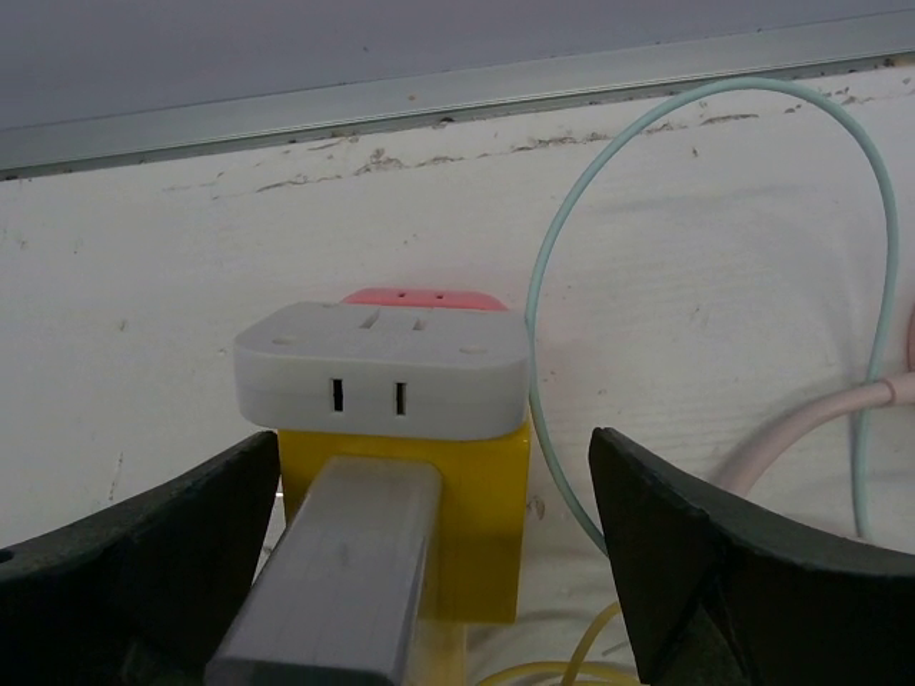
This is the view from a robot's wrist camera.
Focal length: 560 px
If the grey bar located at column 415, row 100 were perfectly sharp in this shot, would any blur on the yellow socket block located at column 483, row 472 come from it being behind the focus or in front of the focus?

In front of the focus.

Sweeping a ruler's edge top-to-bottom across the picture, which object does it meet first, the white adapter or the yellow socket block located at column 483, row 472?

The white adapter.

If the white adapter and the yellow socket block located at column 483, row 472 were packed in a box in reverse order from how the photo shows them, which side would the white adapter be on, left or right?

Right.

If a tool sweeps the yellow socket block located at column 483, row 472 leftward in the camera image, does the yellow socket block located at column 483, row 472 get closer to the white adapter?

Yes.

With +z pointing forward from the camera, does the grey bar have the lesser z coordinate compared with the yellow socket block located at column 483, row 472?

No.

